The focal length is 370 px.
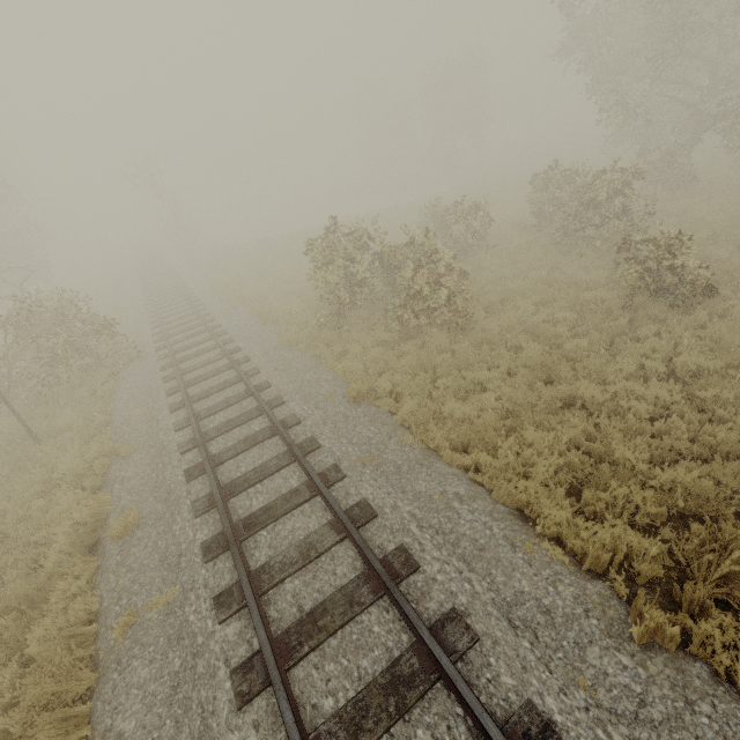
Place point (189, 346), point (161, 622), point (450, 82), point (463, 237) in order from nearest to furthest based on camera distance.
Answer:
point (161, 622) < point (189, 346) < point (463, 237) < point (450, 82)

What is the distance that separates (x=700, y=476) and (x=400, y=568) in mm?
4868

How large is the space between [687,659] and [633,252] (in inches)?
356

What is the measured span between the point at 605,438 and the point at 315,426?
5470mm

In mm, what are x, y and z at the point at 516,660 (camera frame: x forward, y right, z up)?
(3840, 1518, -3018)

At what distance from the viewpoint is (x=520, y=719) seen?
3.42 meters

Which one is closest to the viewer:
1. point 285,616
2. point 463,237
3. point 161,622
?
point 285,616

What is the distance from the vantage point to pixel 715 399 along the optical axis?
6.74 m

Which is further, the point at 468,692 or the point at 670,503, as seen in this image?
the point at 670,503

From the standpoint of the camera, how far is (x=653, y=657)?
148 inches

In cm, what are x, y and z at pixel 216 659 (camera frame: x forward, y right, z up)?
(444, -184, -347)

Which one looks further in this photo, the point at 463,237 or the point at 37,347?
the point at 463,237

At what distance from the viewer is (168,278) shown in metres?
25.2

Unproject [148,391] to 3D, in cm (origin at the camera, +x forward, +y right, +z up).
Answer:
(1123, -672, -65)

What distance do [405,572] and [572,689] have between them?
6.53 feet

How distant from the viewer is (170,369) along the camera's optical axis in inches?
474

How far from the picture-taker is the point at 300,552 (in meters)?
5.36

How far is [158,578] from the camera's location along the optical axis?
571 centimetres

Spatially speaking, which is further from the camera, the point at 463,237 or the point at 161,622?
the point at 463,237

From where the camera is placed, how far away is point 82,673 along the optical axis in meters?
4.75

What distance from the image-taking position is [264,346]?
12422 millimetres
